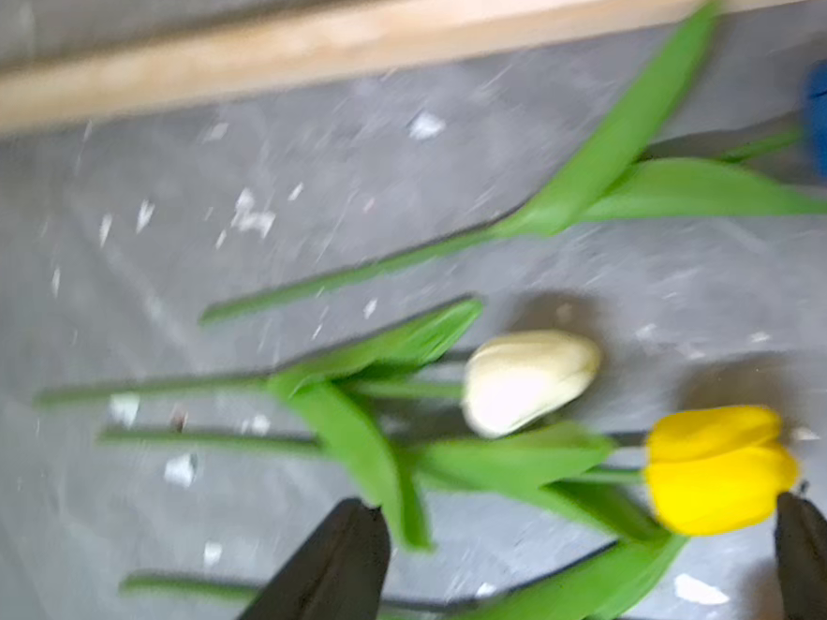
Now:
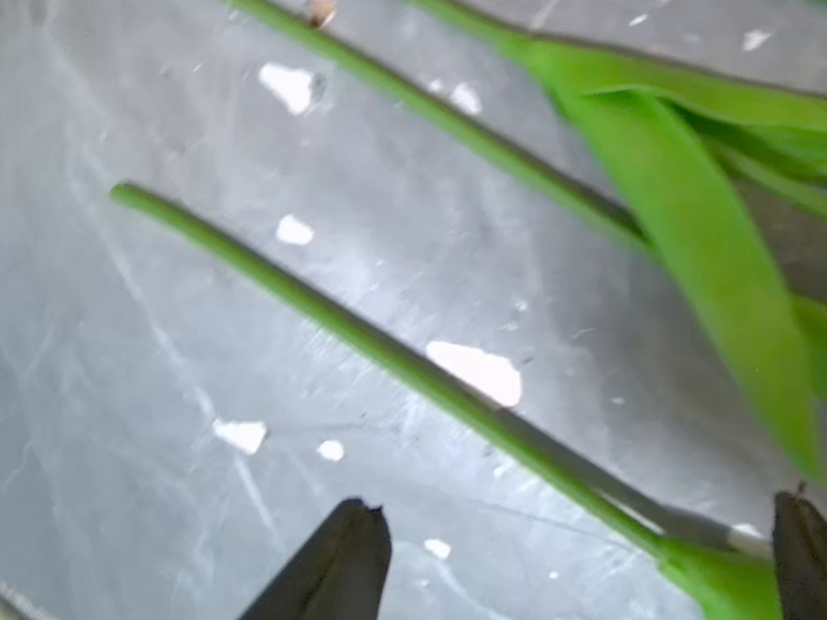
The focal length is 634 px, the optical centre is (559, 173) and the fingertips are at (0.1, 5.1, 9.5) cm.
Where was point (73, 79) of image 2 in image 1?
[83, 532]
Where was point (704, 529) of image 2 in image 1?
[466, 602]
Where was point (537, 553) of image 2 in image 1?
out of view
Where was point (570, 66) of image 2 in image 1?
[284, 382]
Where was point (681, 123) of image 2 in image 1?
[335, 384]
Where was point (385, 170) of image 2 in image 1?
[239, 490]
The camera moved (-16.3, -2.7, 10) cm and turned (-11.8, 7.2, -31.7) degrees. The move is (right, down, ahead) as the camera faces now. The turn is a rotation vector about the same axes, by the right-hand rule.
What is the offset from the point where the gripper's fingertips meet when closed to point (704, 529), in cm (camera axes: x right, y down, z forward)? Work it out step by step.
Match in image 1: (466, 602)
Lens distortion: small
Without the rotation = (466, 602) rotated by (11.8, -7.2, 31.7) degrees = (230, 330)
Disparity in x = 230 - 704 = -474 px
Pixels from centre = 230 - 559 = -329 px
Depth = (focal length × move right - pixels from centre × move ahead) / disparity = (634 × (-16.3) - (-329) × 10) / (-474) = (-10334.2 - (-3290)) / (-474) = -7044.2 / (-474) = 14.9 cm
Right of the camera ≈ 3.4 cm
Down from the camera ≈ 7.9 cm
Offset = (right, down, depth) - fingertips = (3.4, 7.9, 14.9) - (0.1, 5.1, 9.5) = (3.3, 2.8, 5.4) cm
If I closed now, would that point be between the fingertips? no
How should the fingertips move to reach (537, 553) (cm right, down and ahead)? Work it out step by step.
Match in image 1: out of view, so can't triangulate
Estimated depth ≈ 16.0 cm
Right of the camera ≈ -0.6 cm
Down from the camera ≈ 9.0 cm
Offset = (right, down, depth) - fingertips = (-0.6, 9.0, 16.0) - (0.1, 5.1, 9.5) = (-0.7, 3.9, 6.5) cm
If I closed now, would that point be between the fingertips? no
